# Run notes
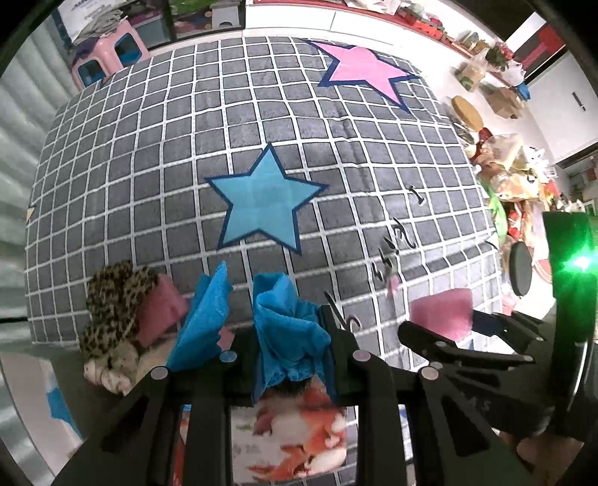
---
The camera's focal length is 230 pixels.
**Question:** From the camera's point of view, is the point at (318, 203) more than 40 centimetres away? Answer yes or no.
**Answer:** no

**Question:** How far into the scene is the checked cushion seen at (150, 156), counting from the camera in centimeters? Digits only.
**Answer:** 22.8

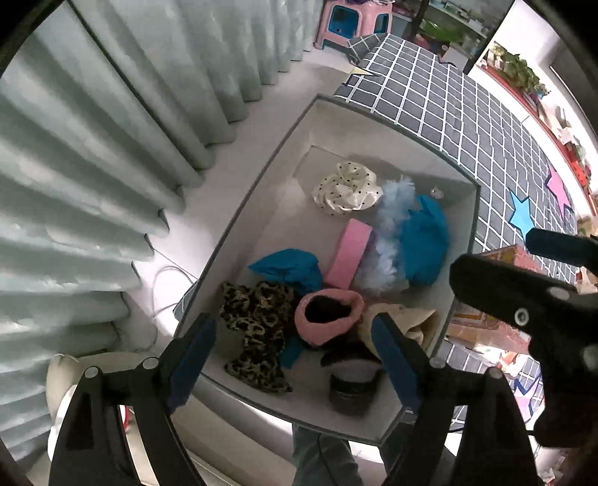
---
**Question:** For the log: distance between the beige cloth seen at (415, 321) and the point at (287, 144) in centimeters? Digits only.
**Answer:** 19.2

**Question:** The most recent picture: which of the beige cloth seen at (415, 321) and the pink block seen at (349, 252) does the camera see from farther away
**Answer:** pink block

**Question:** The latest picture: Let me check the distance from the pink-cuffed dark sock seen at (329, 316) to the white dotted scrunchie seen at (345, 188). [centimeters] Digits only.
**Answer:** 12.3

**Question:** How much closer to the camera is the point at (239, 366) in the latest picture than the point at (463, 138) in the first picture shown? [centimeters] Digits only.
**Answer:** 23.1

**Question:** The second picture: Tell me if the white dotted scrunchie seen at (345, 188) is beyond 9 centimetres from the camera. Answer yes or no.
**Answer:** yes

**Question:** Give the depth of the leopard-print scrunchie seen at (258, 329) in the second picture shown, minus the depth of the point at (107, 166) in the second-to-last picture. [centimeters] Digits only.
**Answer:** -3.4

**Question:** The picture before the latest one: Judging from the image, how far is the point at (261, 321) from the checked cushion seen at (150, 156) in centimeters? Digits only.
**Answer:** 26.5

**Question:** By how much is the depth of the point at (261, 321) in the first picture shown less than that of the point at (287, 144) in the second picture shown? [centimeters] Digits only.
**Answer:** 10.7

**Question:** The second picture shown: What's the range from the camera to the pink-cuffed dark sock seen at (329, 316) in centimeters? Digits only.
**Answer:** 19.7

